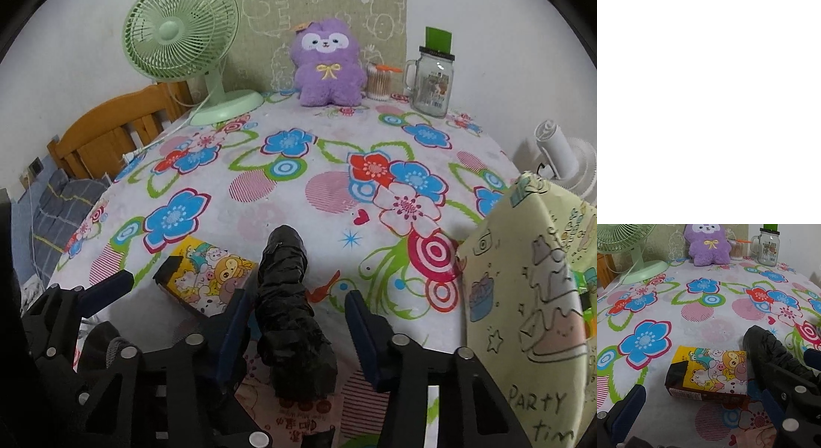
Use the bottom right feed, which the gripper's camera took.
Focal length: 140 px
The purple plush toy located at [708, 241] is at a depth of 36.3 cm.
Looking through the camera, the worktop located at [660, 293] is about 28.4 cm away.
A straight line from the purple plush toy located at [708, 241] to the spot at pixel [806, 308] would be 33.4 cm long.
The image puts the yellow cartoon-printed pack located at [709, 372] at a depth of 12.5 cm.
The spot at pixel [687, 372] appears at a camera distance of 12.5 cm.
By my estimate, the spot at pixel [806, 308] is 24.3 cm from the camera.
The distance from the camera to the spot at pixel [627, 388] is 13.4 cm.
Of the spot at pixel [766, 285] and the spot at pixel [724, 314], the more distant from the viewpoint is the spot at pixel [766, 285].
